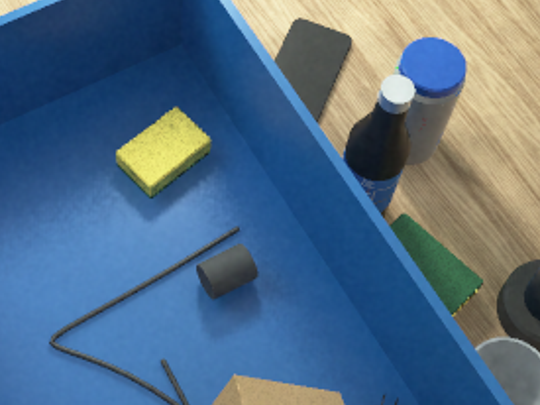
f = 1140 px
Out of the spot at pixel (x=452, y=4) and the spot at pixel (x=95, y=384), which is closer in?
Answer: the spot at pixel (x=95, y=384)
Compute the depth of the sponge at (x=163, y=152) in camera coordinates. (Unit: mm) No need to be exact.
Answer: about 1188 mm
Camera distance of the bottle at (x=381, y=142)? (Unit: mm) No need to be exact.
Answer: about 1056 mm
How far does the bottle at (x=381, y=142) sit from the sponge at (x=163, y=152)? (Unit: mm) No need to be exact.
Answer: about 252 mm
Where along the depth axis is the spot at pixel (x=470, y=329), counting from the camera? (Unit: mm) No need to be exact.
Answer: about 1162 mm
